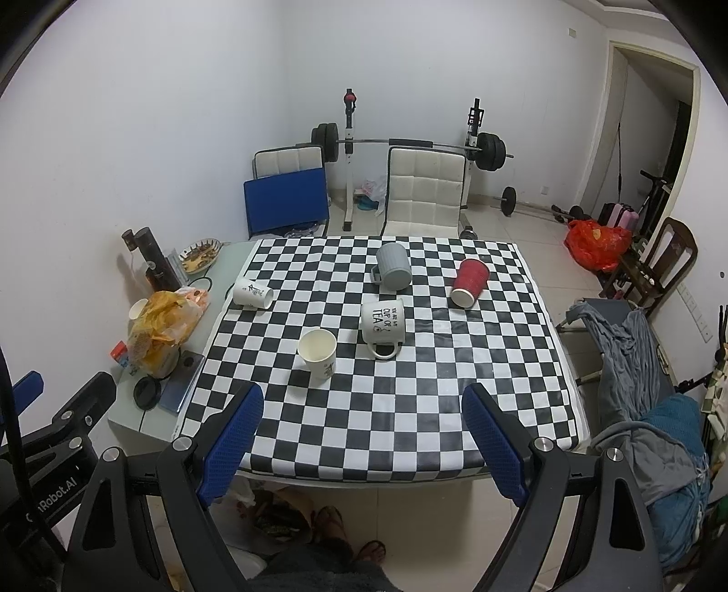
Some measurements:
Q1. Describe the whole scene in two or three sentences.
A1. A table with a checkered covering stands in a white-walled room, with cups and mugs scattered on it and dark robot arms in the foreground. Behind it are white padded chairs and a barbell on a rack. On the right there are piled fabrics, a wooden chair and a red plastic bag near a doorway.

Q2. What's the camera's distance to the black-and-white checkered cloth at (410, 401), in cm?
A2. approx. 54.6 centimeters

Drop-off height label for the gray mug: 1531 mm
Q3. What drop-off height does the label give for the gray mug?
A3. The label gives a drop-off height of 1531 mm for the gray mug.

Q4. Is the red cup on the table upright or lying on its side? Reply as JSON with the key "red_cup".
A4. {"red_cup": "lying on its side"}

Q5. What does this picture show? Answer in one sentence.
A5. Two black robot arms reach toward a table with a black-and-white checkered covering that has several cups and mugs on it.

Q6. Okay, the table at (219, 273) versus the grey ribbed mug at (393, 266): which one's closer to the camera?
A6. the grey ribbed mug

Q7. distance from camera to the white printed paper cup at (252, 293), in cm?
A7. approx. 67.5 centimeters

